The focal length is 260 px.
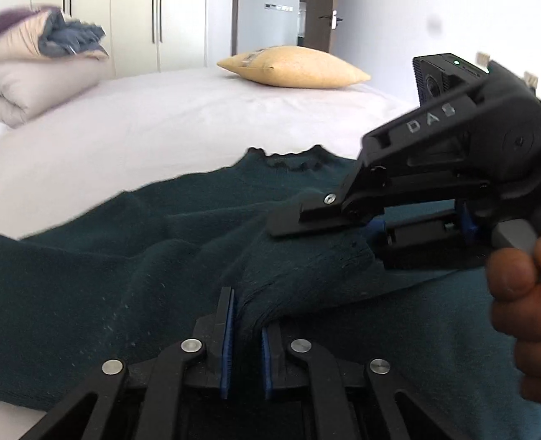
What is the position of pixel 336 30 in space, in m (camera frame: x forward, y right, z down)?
(2.225, 0.769, -2.048)

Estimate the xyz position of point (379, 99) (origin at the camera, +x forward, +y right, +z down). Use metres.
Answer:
(0.806, 0.394, -0.427)

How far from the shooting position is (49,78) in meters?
0.683

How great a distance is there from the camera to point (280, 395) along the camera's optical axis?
0.198 ft

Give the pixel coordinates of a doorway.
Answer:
(320, 6)

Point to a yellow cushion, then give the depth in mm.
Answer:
(290,68), 730 mm

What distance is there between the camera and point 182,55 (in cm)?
194.5

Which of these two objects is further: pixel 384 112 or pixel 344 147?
pixel 384 112

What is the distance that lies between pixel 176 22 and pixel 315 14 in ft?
5.119

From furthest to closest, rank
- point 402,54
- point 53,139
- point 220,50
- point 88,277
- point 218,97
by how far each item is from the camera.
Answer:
point 220,50
point 402,54
point 218,97
point 53,139
point 88,277

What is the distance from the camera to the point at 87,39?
2.791ft

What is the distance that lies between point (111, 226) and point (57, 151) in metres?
0.318

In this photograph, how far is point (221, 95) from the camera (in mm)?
618

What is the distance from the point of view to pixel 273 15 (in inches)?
108.10

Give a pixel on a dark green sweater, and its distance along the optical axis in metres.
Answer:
[85,294], 0.148 metres

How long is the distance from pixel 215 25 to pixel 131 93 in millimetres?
2128

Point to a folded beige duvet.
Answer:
(23, 81)

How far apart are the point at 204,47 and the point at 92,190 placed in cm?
240.9

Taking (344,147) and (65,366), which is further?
(344,147)

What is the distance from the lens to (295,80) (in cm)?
75.9

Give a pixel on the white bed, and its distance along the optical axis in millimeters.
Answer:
[127, 127], 433 millimeters

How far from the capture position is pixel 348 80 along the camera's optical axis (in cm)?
86.3
